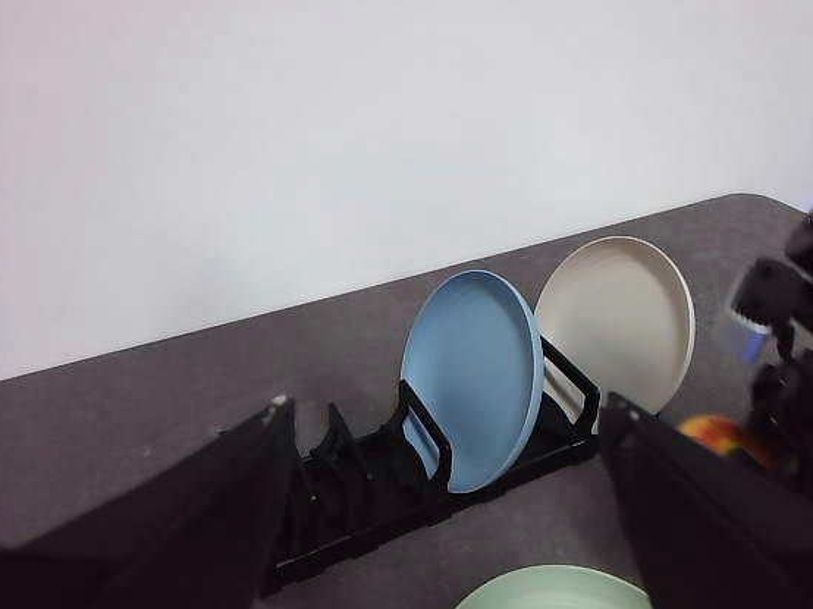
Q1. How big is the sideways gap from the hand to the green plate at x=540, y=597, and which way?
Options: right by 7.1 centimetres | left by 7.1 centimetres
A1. right by 7.1 centimetres

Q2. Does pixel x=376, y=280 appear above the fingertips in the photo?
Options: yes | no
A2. yes

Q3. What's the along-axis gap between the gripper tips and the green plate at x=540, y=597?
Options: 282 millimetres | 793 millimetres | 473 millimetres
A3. 282 millimetres

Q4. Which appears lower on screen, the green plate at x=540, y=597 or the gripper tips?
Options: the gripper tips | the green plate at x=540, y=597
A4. the green plate at x=540, y=597

